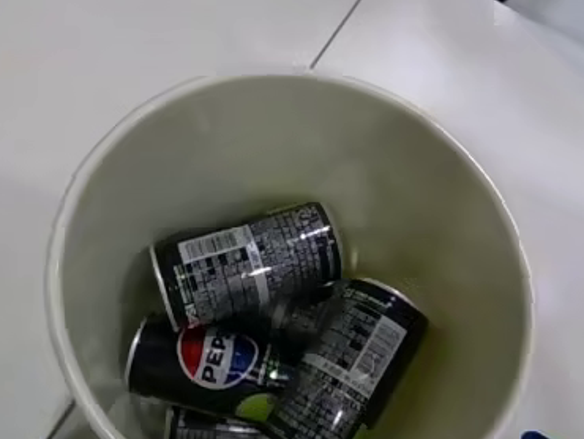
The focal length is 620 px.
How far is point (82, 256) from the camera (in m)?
0.272
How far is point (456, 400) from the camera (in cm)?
30.1
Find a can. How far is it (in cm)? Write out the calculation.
Location: (243, 258)
Edges: (160, 287), (339, 243)
Apparent size = √((339 - 160)² + (287 - 243)²) = 184 px
True size ≈ 10.6 cm
Distance from the camera = focal length × true size / apparent size = 620 × 10.6 / 184 = 35.7 cm
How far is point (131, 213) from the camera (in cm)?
31.7
